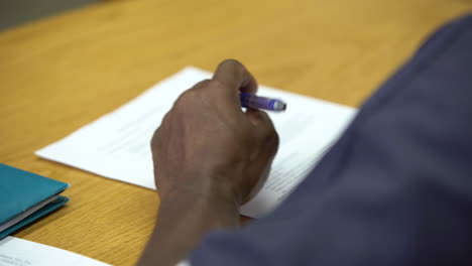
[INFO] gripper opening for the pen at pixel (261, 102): 1 centimetre
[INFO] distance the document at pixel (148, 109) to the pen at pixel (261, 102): 20 centimetres
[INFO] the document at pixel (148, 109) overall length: 31 centimetres
